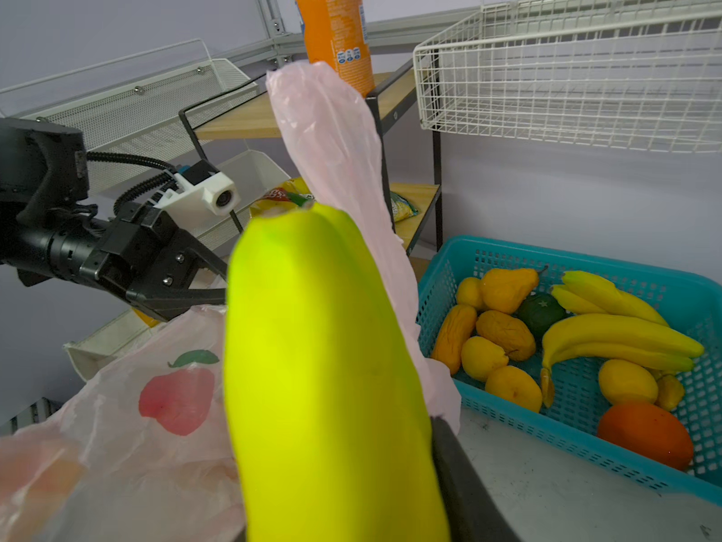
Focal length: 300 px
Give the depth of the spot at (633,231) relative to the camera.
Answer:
about 41.6 centimeters
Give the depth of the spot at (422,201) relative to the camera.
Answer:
about 49.1 centimeters
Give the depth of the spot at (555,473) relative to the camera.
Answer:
about 35.4 centimeters
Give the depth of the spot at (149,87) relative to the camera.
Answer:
about 54.3 centimeters
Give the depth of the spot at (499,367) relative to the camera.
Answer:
about 39.7 centimeters
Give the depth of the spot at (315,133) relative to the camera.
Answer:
about 12.7 centimeters
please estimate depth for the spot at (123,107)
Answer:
about 53.0 centimeters
